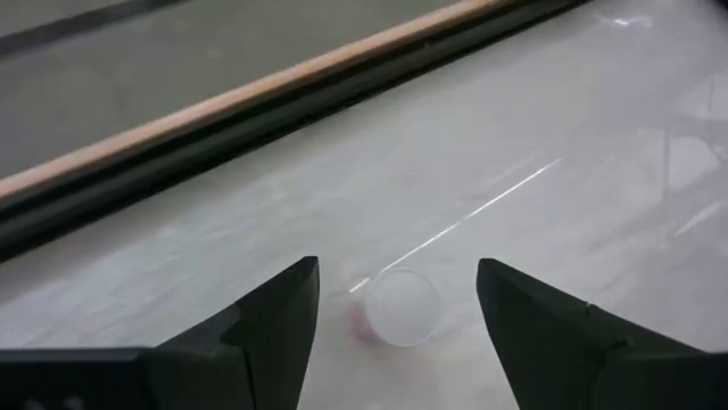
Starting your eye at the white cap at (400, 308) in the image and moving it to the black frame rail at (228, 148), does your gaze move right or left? left
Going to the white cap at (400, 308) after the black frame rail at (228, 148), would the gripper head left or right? right
